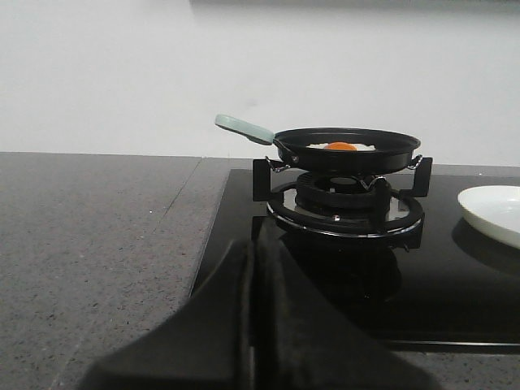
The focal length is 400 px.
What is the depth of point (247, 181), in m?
0.591
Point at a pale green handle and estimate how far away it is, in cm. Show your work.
Location: (258, 134)
Endpoints: (215, 119), (272, 139)
Apparent size = √((272 − 215)² + (139 − 119)²) = 60 px
Physical size ≈ 6.1 cm
Distance from the camera = focal length × physical size / apparent size = 400 × 6.1 / 60 = 40.7 cm
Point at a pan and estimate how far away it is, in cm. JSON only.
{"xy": [392, 154], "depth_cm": 39.1}
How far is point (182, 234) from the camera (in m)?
0.414
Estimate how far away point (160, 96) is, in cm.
72.2
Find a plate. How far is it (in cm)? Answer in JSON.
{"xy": [490, 206], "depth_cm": 48.2}
